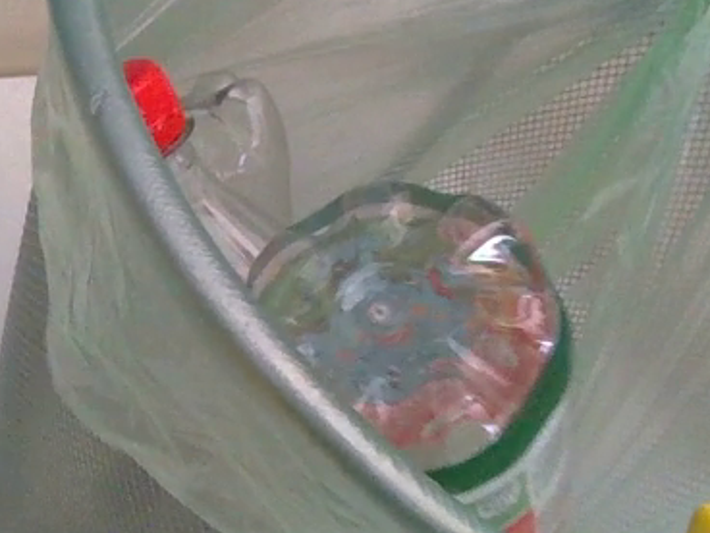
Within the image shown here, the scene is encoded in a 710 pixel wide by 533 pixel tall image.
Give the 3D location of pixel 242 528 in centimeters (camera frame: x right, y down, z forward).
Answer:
(-1.8, 4.1, 11.7)

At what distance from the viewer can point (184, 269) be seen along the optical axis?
9.7cm

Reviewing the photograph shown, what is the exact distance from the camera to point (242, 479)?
109mm

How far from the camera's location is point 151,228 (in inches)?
3.88

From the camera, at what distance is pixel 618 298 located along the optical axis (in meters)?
0.291

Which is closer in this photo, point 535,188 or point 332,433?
point 332,433

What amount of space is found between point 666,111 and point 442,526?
0.227 metres

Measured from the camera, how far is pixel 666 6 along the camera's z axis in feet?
0.901

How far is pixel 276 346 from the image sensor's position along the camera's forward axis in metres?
0.098

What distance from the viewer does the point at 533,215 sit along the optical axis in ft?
1.041

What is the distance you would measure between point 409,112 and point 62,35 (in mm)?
224

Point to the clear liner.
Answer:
(599, 51)

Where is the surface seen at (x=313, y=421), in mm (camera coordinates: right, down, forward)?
(-5, 20, 96)

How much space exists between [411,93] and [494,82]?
0.110 feet

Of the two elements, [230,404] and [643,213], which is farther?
[643,213]

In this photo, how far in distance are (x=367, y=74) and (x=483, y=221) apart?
18.1cm

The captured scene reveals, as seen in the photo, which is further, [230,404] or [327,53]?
[327,53]

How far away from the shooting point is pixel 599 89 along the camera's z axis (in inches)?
11.44
